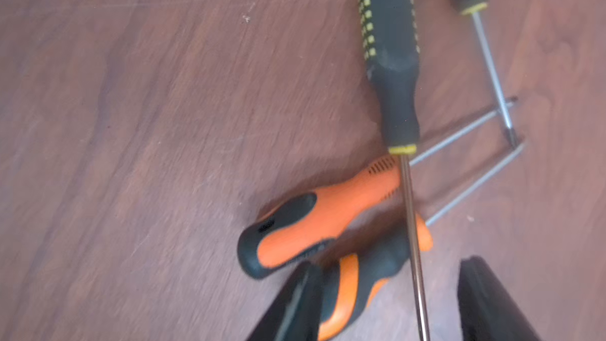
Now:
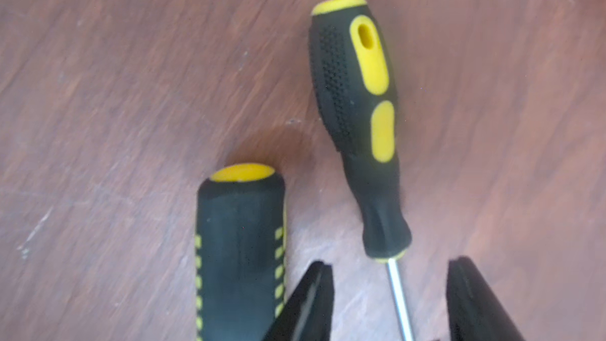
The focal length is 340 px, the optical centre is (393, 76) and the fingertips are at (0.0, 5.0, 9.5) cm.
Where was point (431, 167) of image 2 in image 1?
out of view
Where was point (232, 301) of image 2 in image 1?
[389, 8]
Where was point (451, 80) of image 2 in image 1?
out of view
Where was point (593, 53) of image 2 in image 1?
out of view
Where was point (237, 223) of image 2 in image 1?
out of view
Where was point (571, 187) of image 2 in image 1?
out of view
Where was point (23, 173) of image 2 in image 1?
out of view
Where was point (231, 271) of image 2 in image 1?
out of view
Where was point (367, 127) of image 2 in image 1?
out of view
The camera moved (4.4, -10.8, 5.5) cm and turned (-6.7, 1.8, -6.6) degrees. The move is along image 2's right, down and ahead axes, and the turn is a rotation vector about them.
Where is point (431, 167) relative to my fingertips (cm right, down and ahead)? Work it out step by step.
In image 1: out of view, so can't triangulate
Estimated depth ≈ 13.5 cm
Right of the camera ≈ 1.5 cm
Down from the camera ≈ 3.4 cm
Offset = (right, down, depth) − fingertips = (1.5, 3.4, 13.5) − (0.0, 5.0, 9.5) = (1.5, -1.6, 4.0) cm
Is that point where the fingertips would close? no
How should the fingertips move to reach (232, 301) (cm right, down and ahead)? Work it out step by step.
In image 1: (389, 8)
Lens distortion: small
Without the rotation = (389, 8) rotated by (6.7, -1.8, 6.6) degrees = (388, -35)
Parallax in y = -35 − 301 = -336 px
Pixels from centre = -35 − 76 = -111 px
Depth = (focal length × move down − pixels from centre × move ahead) / parallax = (340 × (-10.8) − (-111) × 5.5) / (-336) = (-3672 − (-610.5)) / (-336) = -3061.5 / (-336) = 9.1 cm
Right of the camera ≈ -4.3 cm
Down from the camera ≈ 5.6 cm
Offset = (right, down, depth) − fingertips = (-4.3, 5.6, 9.1) − (0.0, 5.0, 9.5) = (-4.3, 0.6, -0.4) cm
Is that point where the fingertips would close? maybe
